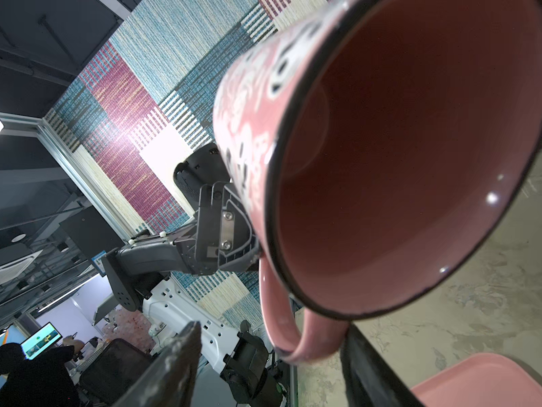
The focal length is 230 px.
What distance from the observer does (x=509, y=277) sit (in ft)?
1.178

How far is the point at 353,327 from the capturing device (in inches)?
3.36

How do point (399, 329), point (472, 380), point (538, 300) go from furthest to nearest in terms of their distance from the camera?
1. point (399, 329)
2. point (538, 300)
3. point (472, 380)

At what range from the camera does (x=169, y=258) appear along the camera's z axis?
353 mm

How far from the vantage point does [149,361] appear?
183.9 centimetres

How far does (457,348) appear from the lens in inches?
13.06

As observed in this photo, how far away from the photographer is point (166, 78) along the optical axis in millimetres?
667

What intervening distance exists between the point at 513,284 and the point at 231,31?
79.1cm

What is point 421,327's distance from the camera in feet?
1.286

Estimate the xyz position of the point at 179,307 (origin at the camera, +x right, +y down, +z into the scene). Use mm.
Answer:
(-177, 189, 446)

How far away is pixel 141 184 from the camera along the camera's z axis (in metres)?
0.733

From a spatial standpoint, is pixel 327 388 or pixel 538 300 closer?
pixel 538 300

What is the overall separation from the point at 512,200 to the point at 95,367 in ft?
7.341

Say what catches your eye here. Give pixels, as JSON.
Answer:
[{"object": "handle", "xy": [286, 316]}]

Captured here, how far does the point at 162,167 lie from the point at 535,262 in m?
0.850

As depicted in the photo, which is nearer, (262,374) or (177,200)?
(262,374)

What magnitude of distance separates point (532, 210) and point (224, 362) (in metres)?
0.621

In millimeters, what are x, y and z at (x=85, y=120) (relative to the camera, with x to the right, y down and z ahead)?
(-580, -242, 708)
